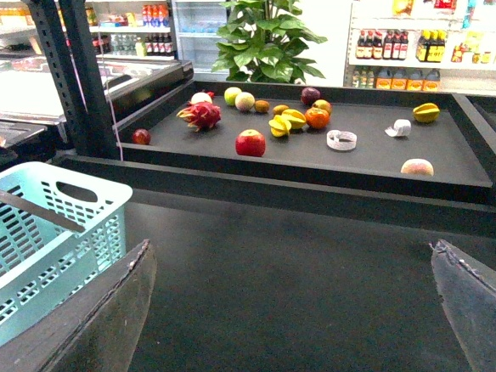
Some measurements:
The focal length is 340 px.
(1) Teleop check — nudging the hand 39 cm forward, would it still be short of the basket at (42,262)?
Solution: no
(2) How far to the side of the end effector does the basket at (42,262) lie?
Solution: It comes to 28.5 cm to the left.
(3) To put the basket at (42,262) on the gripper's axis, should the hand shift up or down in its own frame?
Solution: It's down.
